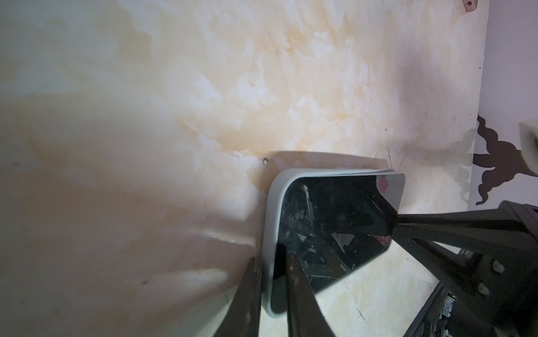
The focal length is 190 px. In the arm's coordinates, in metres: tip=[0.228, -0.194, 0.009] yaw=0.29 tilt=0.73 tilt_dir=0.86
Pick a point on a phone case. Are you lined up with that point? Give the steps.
Phone case: at (269, 233)
Going straight down, the gripper lands at: (270, 269)
Offset right in the image ≈ 0.000 m
Offset up in the image ≈ 0.018 m
Image right, in the arm's axes = (cos(yaw), sin(yaw)) = (cos(0.29), sin(0.29)) = (0.958, 0.286)
Image up, in the arm's axes = (-sin(yaw), cos(yaw)) = (-0.286, 0.958)
Move = offset right × image right + offset up × image up = 0.000 × (0.958, 0.286) + 0.018 × (-0.286, 0.958) = (-0.005, 0.017) m
Target = tip + move = (0.228, -0.194) + (-0.005, 0.017) = (0.223, -0.177) m
Distance to move = √((-0.005)² + 0.017²) = 0.018 m
Lined up (within 0.02 m)? 0.018 < 0.02, so yes
